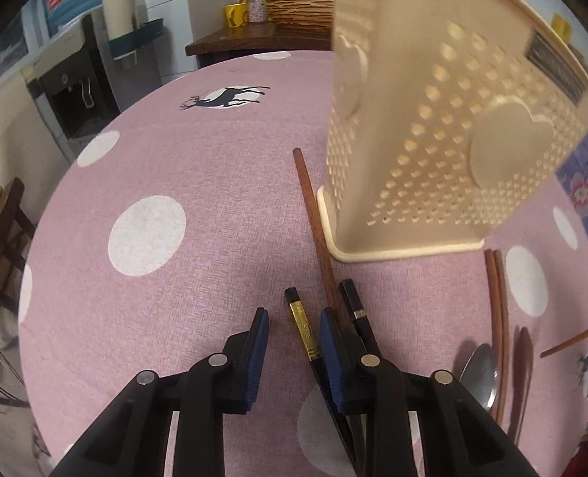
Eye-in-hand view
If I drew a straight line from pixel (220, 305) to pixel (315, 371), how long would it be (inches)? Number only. 2.5
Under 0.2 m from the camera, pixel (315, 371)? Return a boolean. True
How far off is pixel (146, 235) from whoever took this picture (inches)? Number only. 6.1
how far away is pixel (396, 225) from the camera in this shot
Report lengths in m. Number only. 0.120
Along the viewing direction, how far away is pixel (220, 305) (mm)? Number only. 131
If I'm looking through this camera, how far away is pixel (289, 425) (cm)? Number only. 9.7
